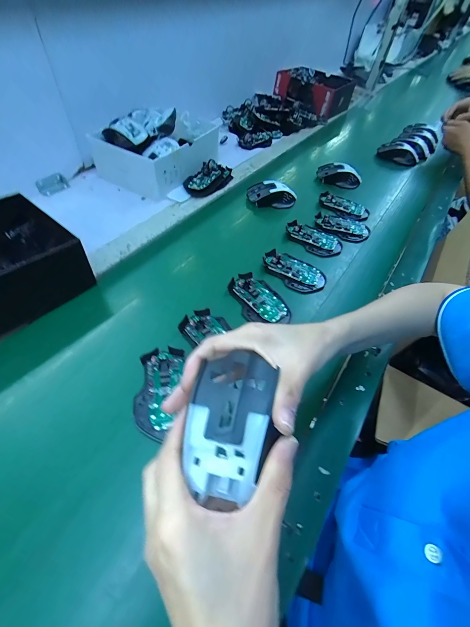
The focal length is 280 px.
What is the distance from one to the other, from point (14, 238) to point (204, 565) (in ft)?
1.780

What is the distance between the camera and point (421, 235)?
2.030 ft

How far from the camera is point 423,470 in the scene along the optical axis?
228mm

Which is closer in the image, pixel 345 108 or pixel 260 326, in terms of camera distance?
pixel 260 326

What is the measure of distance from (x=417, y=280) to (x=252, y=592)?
0.546m

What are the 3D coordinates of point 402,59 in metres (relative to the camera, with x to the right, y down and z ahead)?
(0.927, -1.399, 1.553)

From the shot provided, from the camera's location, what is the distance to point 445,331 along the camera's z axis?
0.312 meters

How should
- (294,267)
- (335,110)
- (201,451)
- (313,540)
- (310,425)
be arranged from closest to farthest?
(201,451)
(313,540)
(310,425)
(294,267)
(335,110)

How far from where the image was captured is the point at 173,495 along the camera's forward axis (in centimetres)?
16.1

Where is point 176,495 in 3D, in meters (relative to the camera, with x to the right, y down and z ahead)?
(-0.033, 0.104, 0.161)

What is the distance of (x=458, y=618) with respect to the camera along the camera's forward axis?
153 millimetres

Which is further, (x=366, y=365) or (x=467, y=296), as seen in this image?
(x=366, y=365)

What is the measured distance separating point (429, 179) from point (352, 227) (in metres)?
0.419

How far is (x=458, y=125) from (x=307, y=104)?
0.450 metres

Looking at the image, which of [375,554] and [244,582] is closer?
[244,582]

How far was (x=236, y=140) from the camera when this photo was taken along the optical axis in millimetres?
835

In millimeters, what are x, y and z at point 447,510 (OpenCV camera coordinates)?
(148, 137, 196)

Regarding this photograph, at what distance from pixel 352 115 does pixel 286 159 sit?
0.491 m

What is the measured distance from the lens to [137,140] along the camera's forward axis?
0.602m

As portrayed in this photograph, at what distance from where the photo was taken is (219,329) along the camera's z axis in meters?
0.413

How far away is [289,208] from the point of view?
2.094 ft

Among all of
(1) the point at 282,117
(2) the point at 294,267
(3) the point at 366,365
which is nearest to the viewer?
(3) the point at 366,365

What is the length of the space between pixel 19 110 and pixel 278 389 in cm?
87.5
